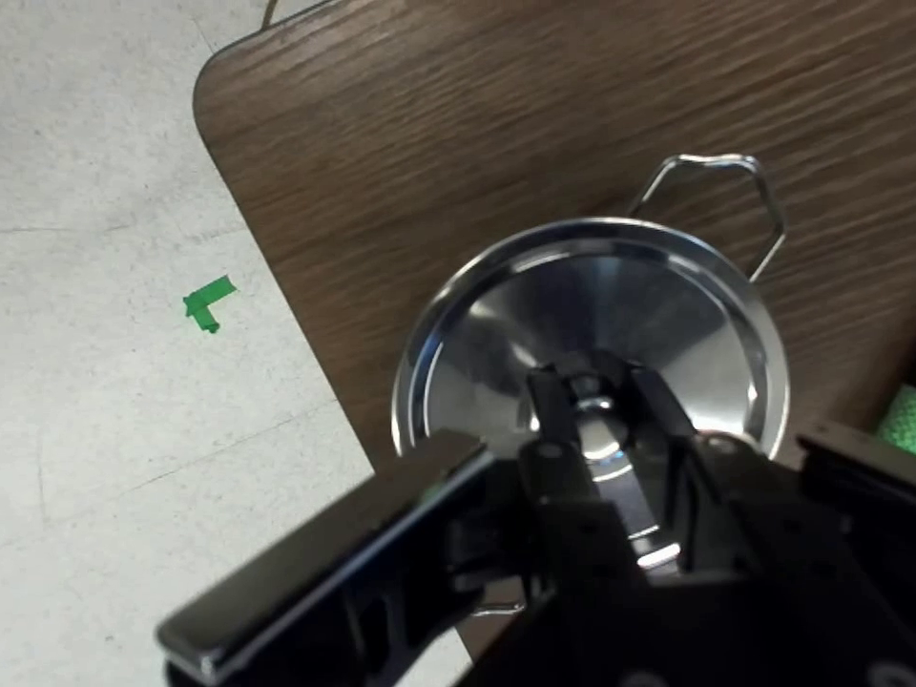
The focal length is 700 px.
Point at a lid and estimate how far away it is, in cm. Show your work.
Location: (611, 284)
Edge pixels: (413, 334), (778, 336)
Size in the image = sqrt((778 - 413)^2 + (336 - 334)^2) = 365 px
True size ≈ 9.6 cm
Depth = focal length * true size / size in the image = 700 * 9.6 / 365 = 18.4 cm
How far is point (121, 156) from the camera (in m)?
0.91
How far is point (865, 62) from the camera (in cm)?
18.5
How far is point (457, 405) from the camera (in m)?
0.19
